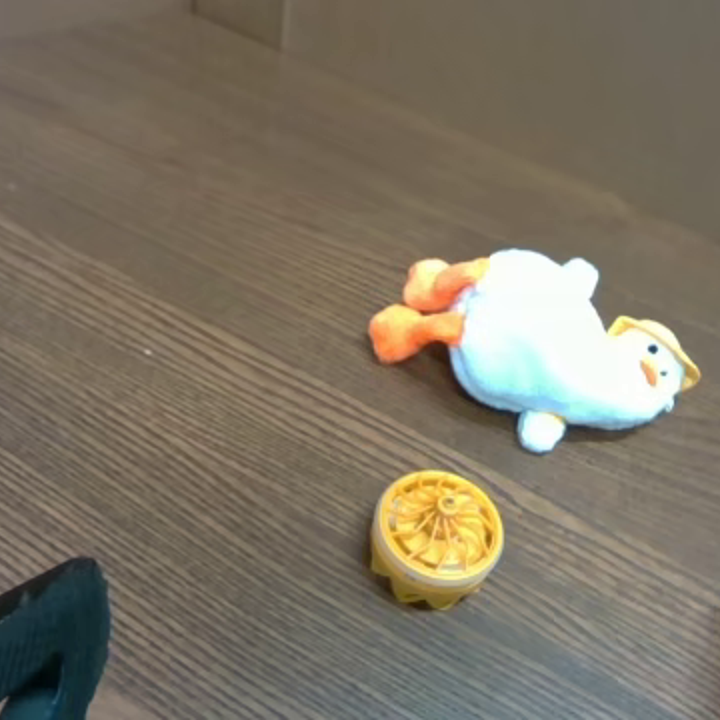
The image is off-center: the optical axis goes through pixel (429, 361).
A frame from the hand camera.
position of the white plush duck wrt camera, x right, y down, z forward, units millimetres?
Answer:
[61, 4, 309]
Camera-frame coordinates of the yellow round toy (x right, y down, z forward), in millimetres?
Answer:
[3, 61, 251]
